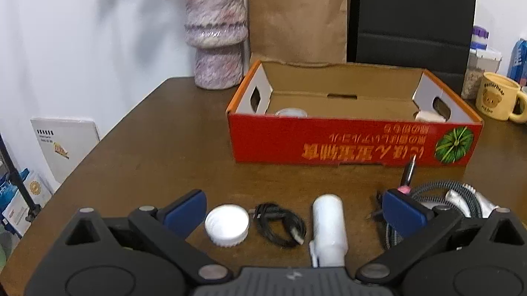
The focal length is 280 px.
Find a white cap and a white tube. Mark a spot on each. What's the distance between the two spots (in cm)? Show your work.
White cap: at (227, 225), depth ≈ 23.8 cm
White tube: at (328, 228), depth ≈ 22.6 cm
Gap across the image ≈ 9.1 cm
Depth gap = 23.8 - 22.6 = 1.2 cm
Straight-line distance = √(gap across the image² + depth gap²) = √(9.1² + 1.2²) = 9.2 cm
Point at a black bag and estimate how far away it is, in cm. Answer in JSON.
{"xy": [412, 6], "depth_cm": 47.1}
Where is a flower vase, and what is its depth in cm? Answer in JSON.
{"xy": [215, 24], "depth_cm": 48.8}
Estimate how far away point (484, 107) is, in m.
0.50
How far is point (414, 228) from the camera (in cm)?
10.2
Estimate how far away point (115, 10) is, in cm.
58.8
